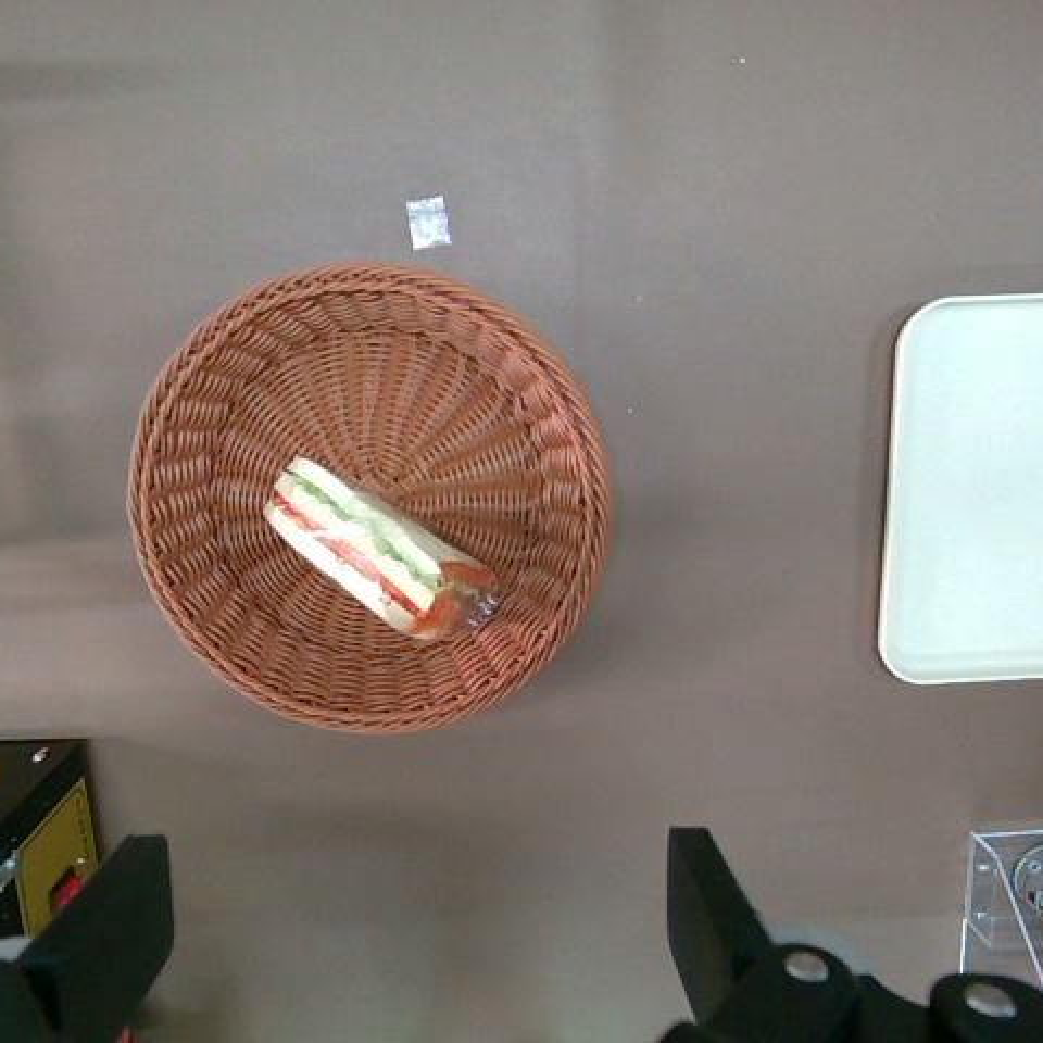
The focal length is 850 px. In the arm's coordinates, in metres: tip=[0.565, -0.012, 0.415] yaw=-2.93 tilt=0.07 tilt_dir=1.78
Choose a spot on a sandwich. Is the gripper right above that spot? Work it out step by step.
Sandwich: pixel (409, 576)
Spot straight below the gripper: (453, 472)
Offset right in the picture: about -0.023 m
Offset up in the picture: about -0.042 m
Picture right, in the arm's axes = (cos(yaw), sin(yaw)) = (cos(-2.93), sin(-2.93)) = (-0.978, -0.210)
Picture up, in the arm's axes = (-sin(yaw), cos(yaw)) = (0.210, -0.978)
Move = offset right * picture right + offset up * picture up = -0.023 * (-0.978, -0.210) + (-0.042) * (0.210, -0.978) = (0.014, 0.046) m
Goal = tip + move = (0.565, -0.012) + (0.014, 0.046) = (0.579, 0.034) m
Length of the move = sqrt(0.014^2 + 0.046^2) = 0.048 m
Lined up (within 0.02 m)? 0.048 >= 0.02, so no
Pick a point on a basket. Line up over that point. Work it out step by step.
Basket: pixel (390, 374)
Spot straight below the gripper: (453, 472)
Offset right in the picture: about -0.040 m
Offset up in the picture: about 0.063 m
Picture right, in the arm's axes = (cos(yaw), sin(yaw)) = (cos(-2.93), sin(-2.93)) = (-0.978, -0.210)
Picture up, in the arm's axes = (-sin(yaw), cos(yaw)) = (0.210, -0.978)
Move = offset right * picture right + offset up * picture up = -0.040 * (-0.978, -0.210) + 0.063 * (0.210, -0.978) = (0.052, -0.053) m
Goal = tip + move = (0.565, -0.012) + (0.052, -0.053) = (0.617, -0.065) m
Length of the move = sqrt(0.052^2 + (-0.053)^2) = 0.074 m
Lined up to begin with (within 0.02 m)? 0.074 >= 0.02, so no
